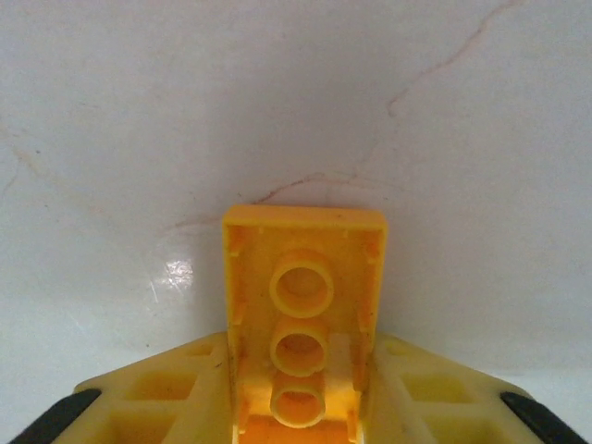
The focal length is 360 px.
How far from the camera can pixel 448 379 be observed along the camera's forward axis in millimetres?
70

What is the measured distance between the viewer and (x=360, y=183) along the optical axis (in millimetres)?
79

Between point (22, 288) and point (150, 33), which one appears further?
point (22, 288)

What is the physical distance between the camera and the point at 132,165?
81 millimetres

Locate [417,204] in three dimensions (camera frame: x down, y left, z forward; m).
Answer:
(-0.004, -0.027, 0.080)

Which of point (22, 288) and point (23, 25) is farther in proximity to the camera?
point (22, 288)

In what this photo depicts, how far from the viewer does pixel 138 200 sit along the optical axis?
3.30 inches

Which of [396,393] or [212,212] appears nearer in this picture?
[396,393]

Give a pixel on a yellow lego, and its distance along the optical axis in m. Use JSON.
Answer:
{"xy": [303, 306], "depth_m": 0.078}

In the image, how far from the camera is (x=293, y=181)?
8.0 cm

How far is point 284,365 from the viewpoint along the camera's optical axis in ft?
0.266

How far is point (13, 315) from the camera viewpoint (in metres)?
0.098

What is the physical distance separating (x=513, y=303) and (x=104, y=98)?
0.104 meters

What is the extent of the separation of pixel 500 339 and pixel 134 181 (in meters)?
0.096

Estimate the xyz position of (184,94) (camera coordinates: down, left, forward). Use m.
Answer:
(-0.026, 0.023, 0.075)

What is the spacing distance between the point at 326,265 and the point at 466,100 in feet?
0.142

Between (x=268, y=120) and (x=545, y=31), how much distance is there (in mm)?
55

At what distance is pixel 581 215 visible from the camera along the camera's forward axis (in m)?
0.078
